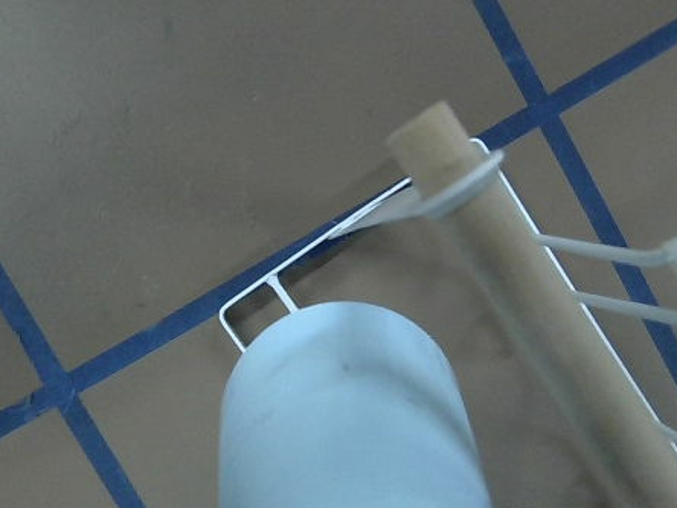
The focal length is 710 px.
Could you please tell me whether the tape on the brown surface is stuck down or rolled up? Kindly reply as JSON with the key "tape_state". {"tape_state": "stuck down"}
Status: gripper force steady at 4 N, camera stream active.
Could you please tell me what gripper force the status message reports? The status message reports a gripper force of 4 N.
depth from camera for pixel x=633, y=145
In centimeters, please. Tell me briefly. Somewhere near 32.1 cm.
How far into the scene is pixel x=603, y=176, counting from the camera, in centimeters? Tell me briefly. Depth: 31.9 cm.
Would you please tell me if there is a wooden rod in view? Yes, there is a wooden rod in view.
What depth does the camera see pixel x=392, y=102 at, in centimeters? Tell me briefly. Estimated at 30.8 cm.
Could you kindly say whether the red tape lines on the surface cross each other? They cross, but they're blue, not red.
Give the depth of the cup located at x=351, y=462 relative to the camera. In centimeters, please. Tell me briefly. Approximately 13.8 cm.
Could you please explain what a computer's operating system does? An operating system manages a computer's hardware and lets other programs run on it.
